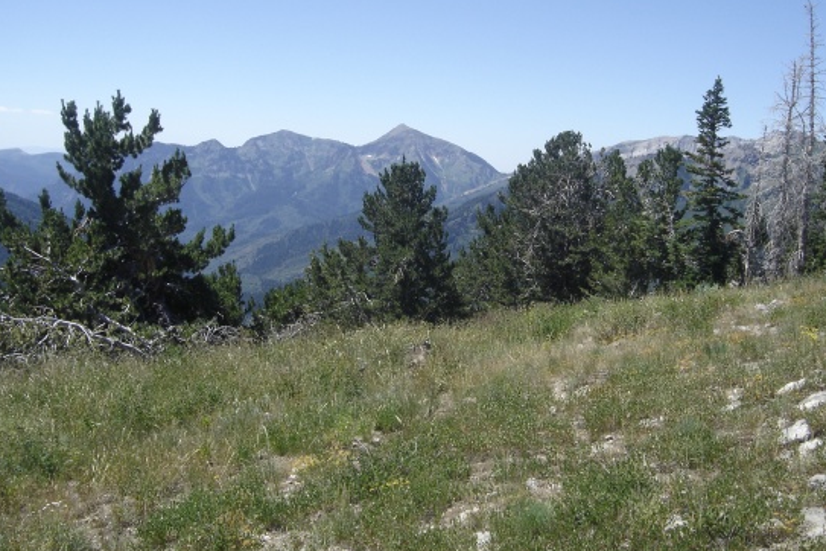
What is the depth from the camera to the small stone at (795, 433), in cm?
498.4
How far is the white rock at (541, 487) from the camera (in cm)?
470.7
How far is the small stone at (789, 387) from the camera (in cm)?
598.0
